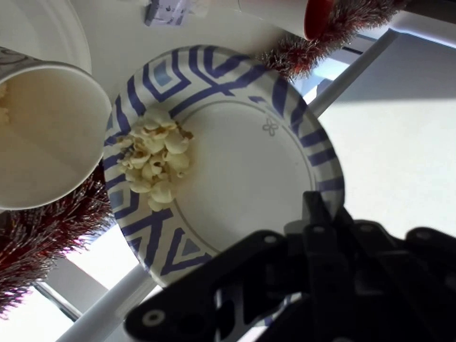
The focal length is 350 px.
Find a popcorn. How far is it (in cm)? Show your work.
Location: (154, 144)
Edges: (129, 185), (183, 129)
Size in pixels = √((183 - 129)² + (185 - 129)²) = 78 px
Physical size ≈ 4.8 cm
Depth = focal length × physical size / size in pixels = 350 × 4.8 / 78 = 21.5 cm
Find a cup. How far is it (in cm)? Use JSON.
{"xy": [23, 160], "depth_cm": 23.7}
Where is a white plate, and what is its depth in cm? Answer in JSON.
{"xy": [264, 159], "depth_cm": 19.0}
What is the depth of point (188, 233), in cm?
22.0
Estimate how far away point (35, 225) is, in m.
0.32
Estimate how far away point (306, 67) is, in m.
0.68
